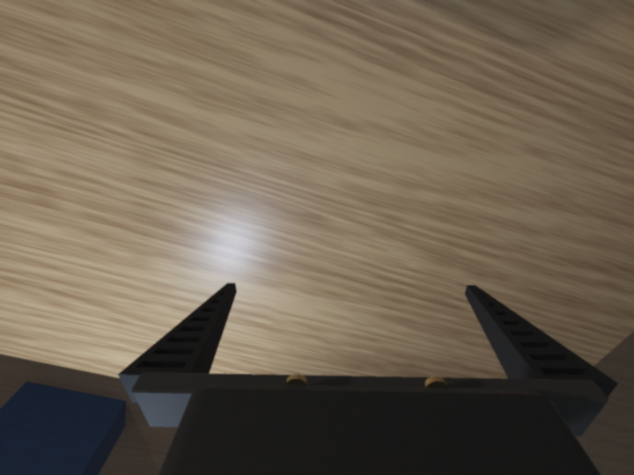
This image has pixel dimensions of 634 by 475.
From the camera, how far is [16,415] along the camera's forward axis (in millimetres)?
1694

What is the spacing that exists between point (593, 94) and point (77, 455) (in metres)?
2.413

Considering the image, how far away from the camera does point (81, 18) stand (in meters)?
0.219

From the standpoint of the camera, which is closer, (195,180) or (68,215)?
(195,180)

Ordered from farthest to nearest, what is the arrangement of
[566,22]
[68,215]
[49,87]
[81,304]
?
[81,304], [68,215], [49,87], [566,22]

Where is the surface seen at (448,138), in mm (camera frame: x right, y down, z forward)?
(110, -83, 253)

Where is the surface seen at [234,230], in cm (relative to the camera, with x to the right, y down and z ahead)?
(-8.1, -0.7, 30.0)

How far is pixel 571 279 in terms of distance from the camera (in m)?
0.320

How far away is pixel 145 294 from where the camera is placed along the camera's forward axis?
34.2 centimetres

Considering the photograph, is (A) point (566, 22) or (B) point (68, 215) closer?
(A) point (566, 22)

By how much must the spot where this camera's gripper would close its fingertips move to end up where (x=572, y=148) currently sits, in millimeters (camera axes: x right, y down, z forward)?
(201, -96, 129)

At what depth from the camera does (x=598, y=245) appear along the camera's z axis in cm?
30.0

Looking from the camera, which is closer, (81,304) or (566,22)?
(566,22)

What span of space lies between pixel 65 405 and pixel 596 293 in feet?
8.206

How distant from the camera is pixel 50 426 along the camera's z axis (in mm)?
1700

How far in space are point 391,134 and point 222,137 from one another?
142mm

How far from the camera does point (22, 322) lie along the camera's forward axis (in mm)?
368

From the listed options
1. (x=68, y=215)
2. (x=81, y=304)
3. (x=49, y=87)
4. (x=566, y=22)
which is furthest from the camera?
(x=81, y=304)

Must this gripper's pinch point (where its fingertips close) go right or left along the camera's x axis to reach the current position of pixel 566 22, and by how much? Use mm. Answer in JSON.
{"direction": "right", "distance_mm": 162}

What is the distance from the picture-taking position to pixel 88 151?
0.871ft

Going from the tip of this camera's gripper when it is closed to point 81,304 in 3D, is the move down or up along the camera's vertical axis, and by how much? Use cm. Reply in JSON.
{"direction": "down", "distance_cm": 5.7}

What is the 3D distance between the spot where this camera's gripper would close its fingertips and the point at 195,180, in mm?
208

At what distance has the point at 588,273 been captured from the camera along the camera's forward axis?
315 mm

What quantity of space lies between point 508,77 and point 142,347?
0.476 meters

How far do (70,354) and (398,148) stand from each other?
1.547ft

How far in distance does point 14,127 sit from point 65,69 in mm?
74

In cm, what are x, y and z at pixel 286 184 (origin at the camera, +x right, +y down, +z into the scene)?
(-2.8, -4.8, 27.6)
